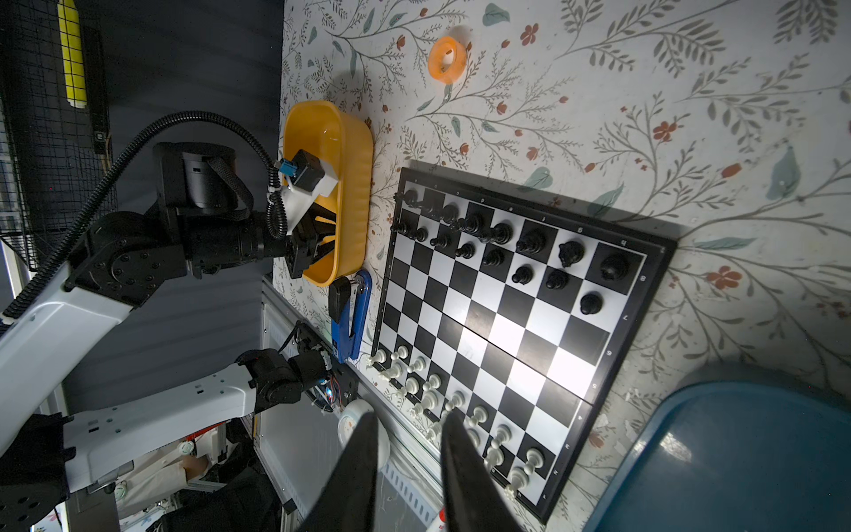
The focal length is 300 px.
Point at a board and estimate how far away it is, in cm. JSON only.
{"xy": [509, 344], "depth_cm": 30.5}
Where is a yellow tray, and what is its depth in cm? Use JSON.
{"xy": [323, 131], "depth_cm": 50.1}
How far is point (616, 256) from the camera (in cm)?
23.5
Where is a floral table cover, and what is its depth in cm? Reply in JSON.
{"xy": [672, 111], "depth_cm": 21.6}
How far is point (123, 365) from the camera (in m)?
0.614
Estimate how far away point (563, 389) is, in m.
0.274
